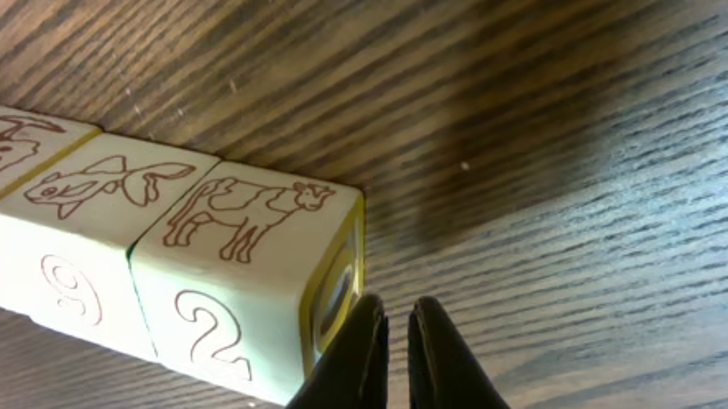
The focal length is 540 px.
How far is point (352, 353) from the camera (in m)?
0.071
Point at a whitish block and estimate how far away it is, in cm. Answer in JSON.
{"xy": [247, 258], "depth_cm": 8.6}
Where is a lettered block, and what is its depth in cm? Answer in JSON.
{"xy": [68, 224], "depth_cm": 9.1}
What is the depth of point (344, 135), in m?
0.098
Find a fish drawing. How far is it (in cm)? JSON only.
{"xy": [64, 191], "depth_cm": 9.8}
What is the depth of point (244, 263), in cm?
8.5
